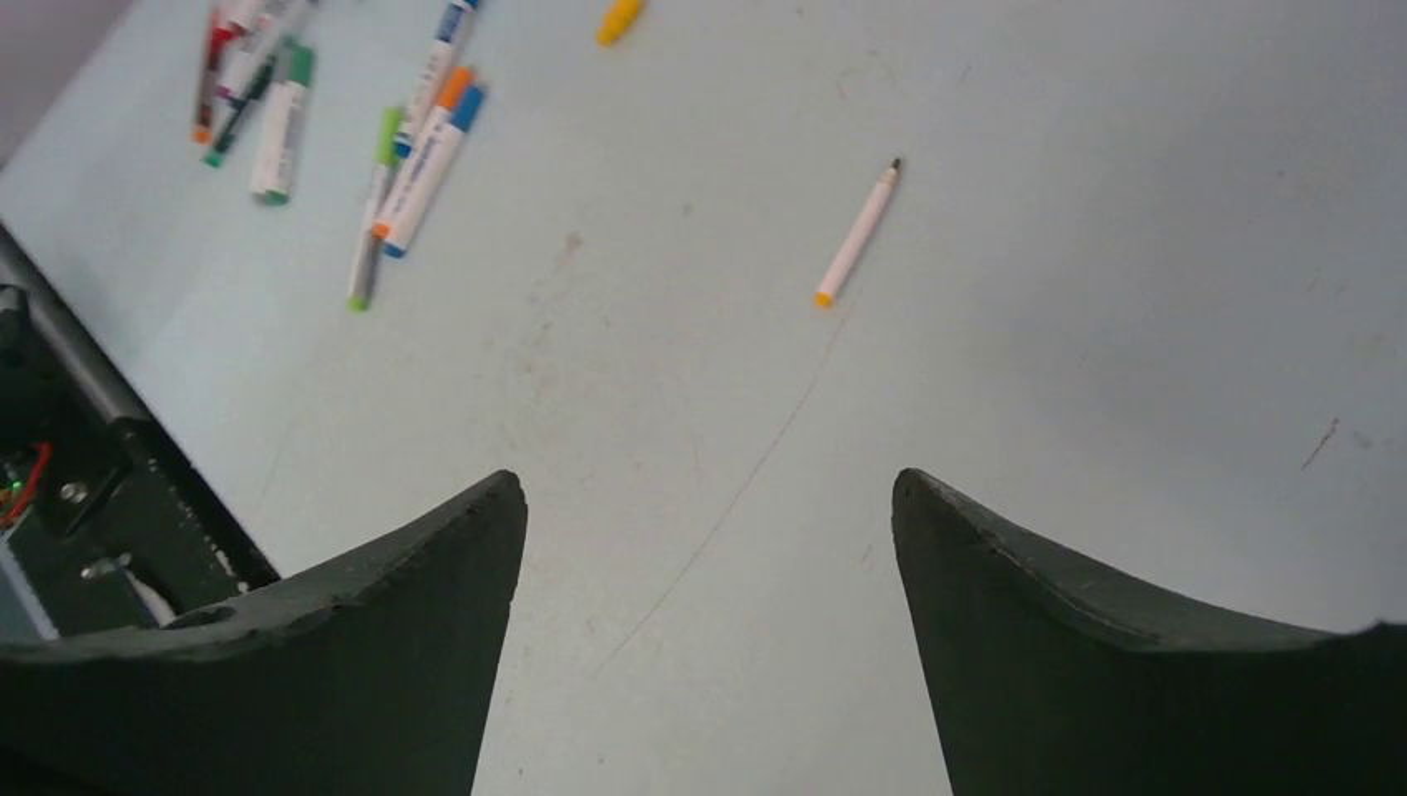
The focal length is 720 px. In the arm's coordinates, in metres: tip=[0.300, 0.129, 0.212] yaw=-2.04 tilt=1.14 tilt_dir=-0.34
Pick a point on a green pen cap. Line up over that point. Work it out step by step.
Green pen cap: pixel (394, 111)
Spot straight below the gripper: (832, 534)
Offset right in the image ≈ -0.275 m
Offset up in the image ≈ 0.284 m
Image right, in the arm's axes = (cos(yaw), sin(yaw)) = (cos(-2.04), sin(-2.04)) = (-0.452, -0.892)
Image up, in the arm's axes = (-sin(yaw), cos(yaw)) = (0.892, -0.452)
Move = offset right * image right + offset up * image up = -0.275 * (-0.452, -0.892) + 0.284 * (0.892, -0.452) = (0.378, 0.117) m
New position = tip + move = (0.300, 0.129) + (0.378, 0.117) = (0.678, 0.246) m
Length of the move = sqrt(0.378^2 + 0.117^2) = 0.396 m
Lined up before the move (within 0.02 m)? 0.396 >= 0.02, so no
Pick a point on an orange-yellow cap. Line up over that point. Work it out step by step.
Orange-yellow cap: pixel (462, 75)
Spot straight below the gripper: (832, 534)
Offset right in the image ≈ -0.223 m
Offset up in the image ≈ 0.298 m
Image right, in the arm's axes = (cos(yaw), sin(yaw)) = (cos(-2.04), sin(-2.04)) = (-0.452, -0.892)
Image up, in the arm's axes = (-sin(yaw), cos(yaw)) = (0.892, -0.452)
Move = offset right * image right + offset up * image up = -0.223 * (-0.452, -0.892) + 0.298 * (0.892, -0.452) = (0.367, 0.064) m
New position = tip + move = (0.300, 0.129) + (0.367, 0.064) = (0.667, 0.193) m
Length of the move = sqrt(0.367^2 + 0.064^2) = 0.373 m
Lined up before the move (within 0.02 m)? 0.373 >= 0.02, so no
